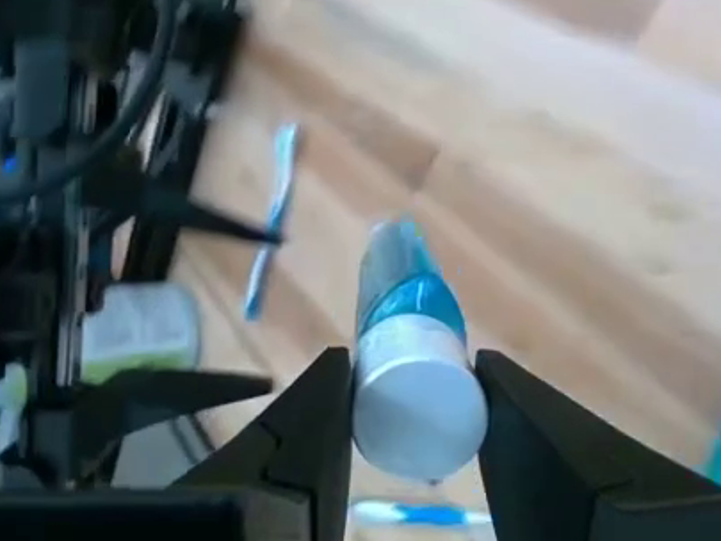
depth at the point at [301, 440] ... 7.0 centimetres
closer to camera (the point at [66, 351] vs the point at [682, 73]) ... the point at [66, 351]
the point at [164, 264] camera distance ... 68.6 centimetres
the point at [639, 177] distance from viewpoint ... 29.2 centimetres
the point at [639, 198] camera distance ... 29.3 centimetres
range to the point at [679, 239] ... 28.0 centimetres
